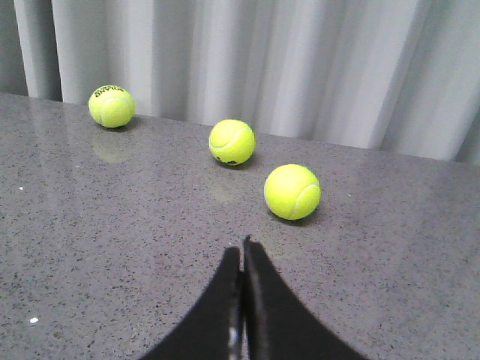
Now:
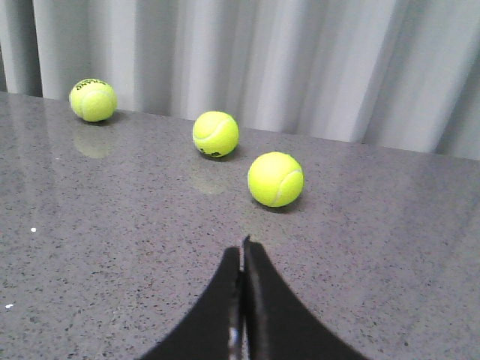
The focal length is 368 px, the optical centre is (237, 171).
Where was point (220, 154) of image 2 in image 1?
[237, 163]
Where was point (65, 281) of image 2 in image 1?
[87, 296]
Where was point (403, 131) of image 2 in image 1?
[423, 138]
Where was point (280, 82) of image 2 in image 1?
[297, 88]
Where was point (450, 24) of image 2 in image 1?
[474, 31]
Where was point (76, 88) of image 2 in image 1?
[94, 95]
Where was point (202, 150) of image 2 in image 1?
[218, 158]
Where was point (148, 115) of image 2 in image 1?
[165, 121]
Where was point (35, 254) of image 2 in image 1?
[58, 267]
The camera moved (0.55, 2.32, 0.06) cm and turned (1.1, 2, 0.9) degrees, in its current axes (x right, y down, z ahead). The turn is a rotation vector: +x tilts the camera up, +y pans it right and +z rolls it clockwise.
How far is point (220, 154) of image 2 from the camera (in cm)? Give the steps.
Same point in image 1: (237, 163)
Lens distortion: small
Without the rotation = (237, 163) rotated by (-1.1, -2, -0.9) degrees = (224, 170)
Parallax in y = 170 − 154 = 16 px
Pixels from centre = 170 − 171 = -1 px
Depth = (focal length × move down − pixels from centre × move ahead) / parallax = (368 × 2.32 − (-1) × 0.06) / 16 = (853.76 − (-0.06)) / 16 = 853.82 / 16 = 53.4 cm
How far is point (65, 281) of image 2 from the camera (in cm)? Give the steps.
Same point in image 1: (87, 296)
Lens distortion: small
Without the rotation = (87, 296) rotated by (-1.1, -2, -0.9) degrees = (73, 308)
Parallax in y = 308 − 281 = 27 px
Pixels from centre = 308 − 171 = 137 px
Depth = (focal length × move down − pixels from centre × move ahead) / parallax = (368 × 2.32 − 137 × 0.06) / 27 = (853.76 − 8.22) / 27 = 845.54 / 27 = 31.3 cm
